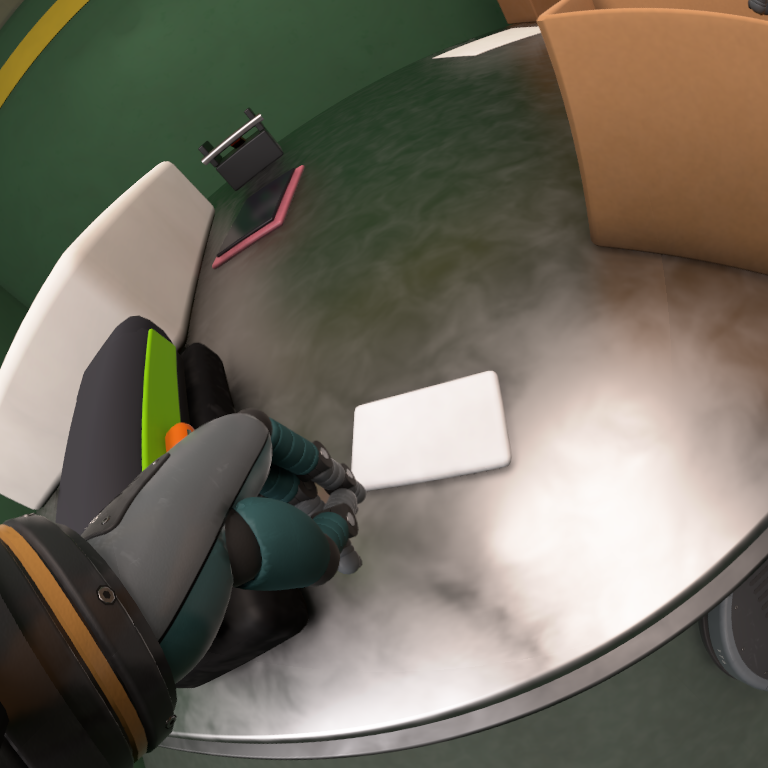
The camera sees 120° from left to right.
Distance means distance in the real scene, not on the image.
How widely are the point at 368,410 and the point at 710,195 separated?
345 millimetres

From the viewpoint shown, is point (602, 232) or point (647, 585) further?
point (602, 232)

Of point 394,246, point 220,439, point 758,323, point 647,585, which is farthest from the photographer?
point 394,246

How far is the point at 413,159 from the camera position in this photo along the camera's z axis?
58.2cm

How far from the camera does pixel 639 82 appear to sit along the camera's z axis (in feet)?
0.465

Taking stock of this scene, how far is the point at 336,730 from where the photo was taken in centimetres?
18.7

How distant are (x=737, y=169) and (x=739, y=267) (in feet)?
0.328

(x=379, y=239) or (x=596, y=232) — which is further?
(x=379, y=239)

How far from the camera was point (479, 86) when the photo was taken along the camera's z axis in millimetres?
697

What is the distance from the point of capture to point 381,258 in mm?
450

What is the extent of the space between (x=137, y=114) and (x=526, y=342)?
245.9 centimetres

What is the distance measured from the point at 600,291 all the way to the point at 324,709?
0.412 meters

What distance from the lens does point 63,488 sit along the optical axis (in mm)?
231

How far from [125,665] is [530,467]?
0.246 m

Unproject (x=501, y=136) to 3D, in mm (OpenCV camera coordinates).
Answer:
(197, -414, 494)

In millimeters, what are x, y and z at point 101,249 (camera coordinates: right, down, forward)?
(-480, -228, 463)

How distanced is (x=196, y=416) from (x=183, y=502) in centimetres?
31.7

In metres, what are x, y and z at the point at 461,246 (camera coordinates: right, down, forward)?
(0.088, -0.156, 0.389)

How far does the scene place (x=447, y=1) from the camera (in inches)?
54.27

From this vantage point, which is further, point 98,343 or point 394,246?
point 98,343

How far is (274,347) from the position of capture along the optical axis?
0.463 metres

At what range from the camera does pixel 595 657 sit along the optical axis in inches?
5.99

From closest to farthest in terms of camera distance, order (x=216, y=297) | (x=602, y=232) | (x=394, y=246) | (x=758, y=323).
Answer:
(x=758, y=323), (x=602, y=232), (x=394, y=246), (x=216, y=297)
